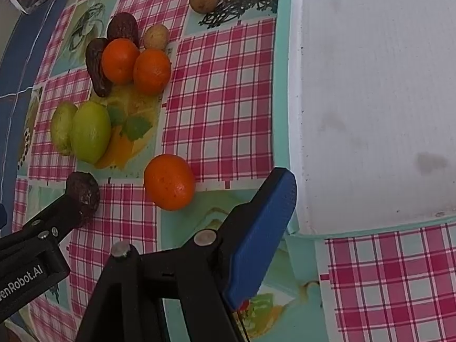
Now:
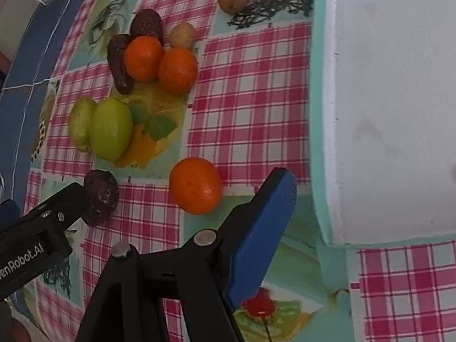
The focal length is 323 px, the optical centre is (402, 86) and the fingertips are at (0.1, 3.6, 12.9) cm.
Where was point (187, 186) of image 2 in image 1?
[160, 182]
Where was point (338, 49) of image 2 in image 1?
[303, 43]
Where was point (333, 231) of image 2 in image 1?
[300, 223]
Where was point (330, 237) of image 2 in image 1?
[296, 228]
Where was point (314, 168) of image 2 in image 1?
[280, 160]
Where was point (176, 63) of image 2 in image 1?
[149, 64]
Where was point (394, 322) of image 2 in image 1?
[366, 314]
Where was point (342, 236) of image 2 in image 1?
[309, 227]
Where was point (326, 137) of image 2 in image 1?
[291, 130]
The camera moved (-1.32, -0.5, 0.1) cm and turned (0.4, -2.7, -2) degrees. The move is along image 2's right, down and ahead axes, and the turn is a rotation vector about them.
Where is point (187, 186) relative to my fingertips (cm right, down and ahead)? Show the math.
In image 1: (160, 182)
Lens distortion: too large to triangulate
Depth by eye ≈ 15.2 cm
Right of the camera ≈ -12.7 cm
Down from the camera ≈ 5.9 cm
From the fingertips = (right, down, depth) − fingertips = (-12.7, 5.9, 15.2) − (0.1, 3.6, 12.9) = (-12.8, 2.3, 2.3) cm
Is that point where the fingertips would close? no
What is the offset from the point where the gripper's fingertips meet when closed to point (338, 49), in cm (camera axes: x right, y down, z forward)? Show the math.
In image 1: (303, 43)
Lens distortion: too large to triangulate
Depth by eye ≈ 22.4 cm
Right of the camera ≈ -4.6 cm
Down from the camera ≈ -2.6 cm
From the fingertips = (right, down, depth) − fingertips = (-4.6, -2.6, 22.4) − (0.1, 3.6, 12.9) = (-4.7, -6.2, 9.5) cm
Is that point where the fingertips would close? no
